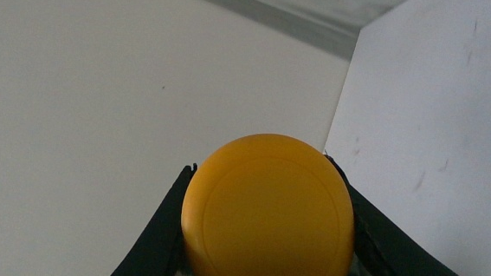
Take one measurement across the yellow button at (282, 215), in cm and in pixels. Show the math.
True span: about 3.6 cm
Edge pixels: (182, 215), (352, 215)
Span in the image = 352 - 182 = 170 px
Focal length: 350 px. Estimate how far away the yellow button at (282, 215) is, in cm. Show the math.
Distance from the camera = focal length * true span / span in the image = 350 * 3.6 / 170 = 7.4 cm
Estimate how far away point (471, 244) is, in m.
0.38
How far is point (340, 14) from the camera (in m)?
0.84
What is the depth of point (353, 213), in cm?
7.5
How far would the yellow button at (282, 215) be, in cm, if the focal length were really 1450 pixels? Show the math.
Distance from the camera = focal length * true span / span in the image = 1450 * 3.6 / 170 = 30.7 cm
